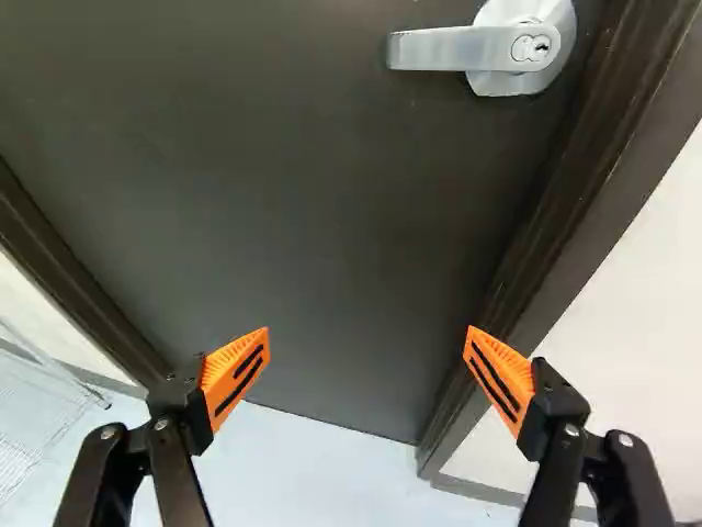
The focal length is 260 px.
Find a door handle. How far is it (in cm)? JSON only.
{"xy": [516, 48], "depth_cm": 19.2}
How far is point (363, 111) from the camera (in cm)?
28.9
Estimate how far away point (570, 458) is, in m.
0.092
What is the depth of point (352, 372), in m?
0.643
